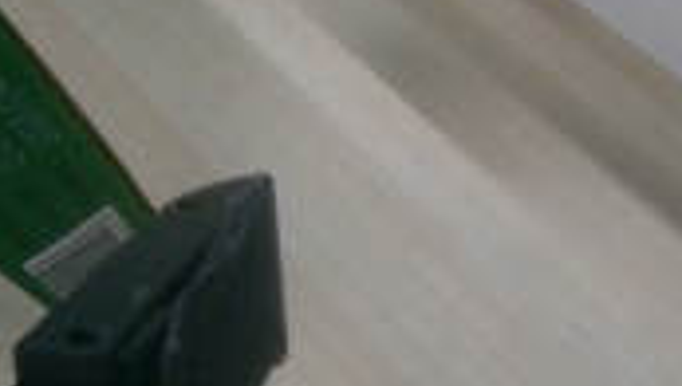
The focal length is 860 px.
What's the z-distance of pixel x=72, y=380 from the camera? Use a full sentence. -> Pixel x=72, y=380 sits 6.9 cm from the camera.
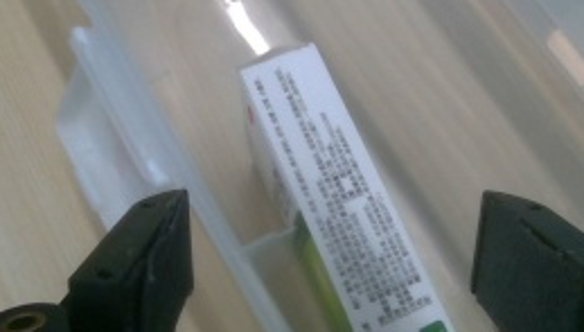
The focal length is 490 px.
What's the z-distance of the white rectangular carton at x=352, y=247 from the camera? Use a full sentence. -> The white rectangular carton at x=352, y=247 sits 14.4 cm from the camera.
